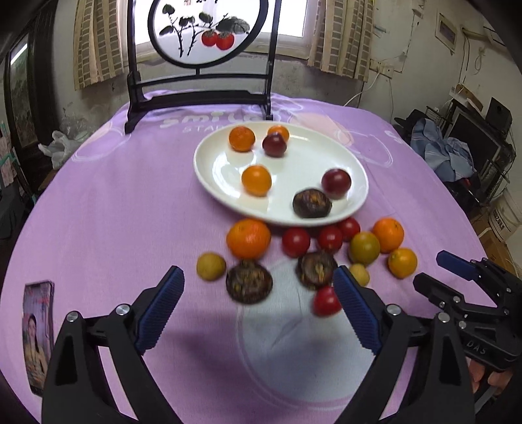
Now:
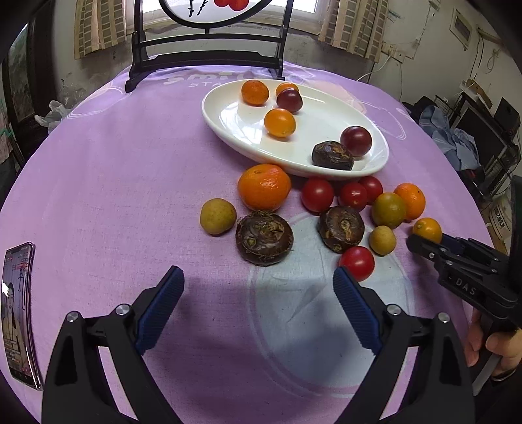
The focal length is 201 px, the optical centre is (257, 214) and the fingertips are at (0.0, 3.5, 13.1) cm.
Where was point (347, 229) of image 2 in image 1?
[320, 272]
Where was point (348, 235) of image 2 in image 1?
[321, 278]
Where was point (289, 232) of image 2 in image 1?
[269, 278]
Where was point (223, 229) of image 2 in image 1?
[215, 277]
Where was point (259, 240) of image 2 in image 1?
[243, 286]
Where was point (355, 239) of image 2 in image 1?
[327, 280]
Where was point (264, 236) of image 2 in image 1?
[247, 283]
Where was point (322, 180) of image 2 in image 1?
[299, 228]
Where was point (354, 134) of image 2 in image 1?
[333, 177]
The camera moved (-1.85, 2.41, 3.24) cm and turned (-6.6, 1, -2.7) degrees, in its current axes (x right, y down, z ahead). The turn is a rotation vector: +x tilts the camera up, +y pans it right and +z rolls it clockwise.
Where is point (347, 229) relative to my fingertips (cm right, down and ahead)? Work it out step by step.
Same point in image 1: (320, 272)
Lens distortion: small
With the camera's turn undone = (320, 272) rotated by (6.6, -1, 2.7) degrees = (312, 250)
Shift in x = 312 - 347 = -35 px
Pixels from centre = 312 - 257 = 55 px
Depth = (focal length * move right - pixels from centre * move ahead) / shift = (201 * (-1.85) - 55 * 3.24) / (-35) = (-371.85 - 178.2) / (-35) = -550.05 / (-35) = 15.7 cm
Right of the camera ~ 7.5 cm
Down from the camera ~ 1.2 cm
From the fingertips = (right, down, depth) - fingertips = (7.5, 1.2, 15.7) - (0.0, 3.5, 13.1) = (7.5, -2.3, 2.6) cm
Is that point where the fingertips would close? no
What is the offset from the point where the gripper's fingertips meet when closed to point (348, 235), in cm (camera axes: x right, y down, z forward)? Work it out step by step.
Same point in image 1: (321, 278)
Lens distortion: small
With the camera's turn undone = (321, 278) rotated by (6.6, -1, 2.7) degrees = (313, 256)
Shift in x = 313 - 348 = -35 px
Pixels from centre = 313 - 257 = 56 px
Depth = (focal length * move right - pixels from centre * move ahead) / shift = (201 * (-1.85) - 56 * 3.24) / (-35) = (-371.85 - 181.44) / (-35) = -553.29 / (-35) = 15.8 cm
Right of the camera ~ 7.7 cm
Down from the camera ~ 1.8 cm
From the fingertips = (right, down, depth) - fingertips = (7.7, 1.8, 15.8) - (0.0, 3.5, 13.1) = (7.7, -1.7, 2.7) cm
Is that point where the fingertips would close? no
